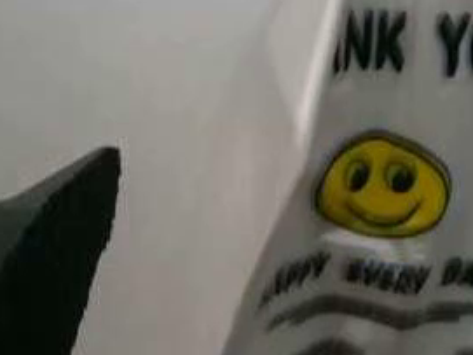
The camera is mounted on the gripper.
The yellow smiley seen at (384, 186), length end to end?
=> 9.5 centimetres
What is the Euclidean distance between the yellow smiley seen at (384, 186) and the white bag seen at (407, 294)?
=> 6.9 centimetres
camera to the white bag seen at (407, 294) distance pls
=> 45.6 centimetres
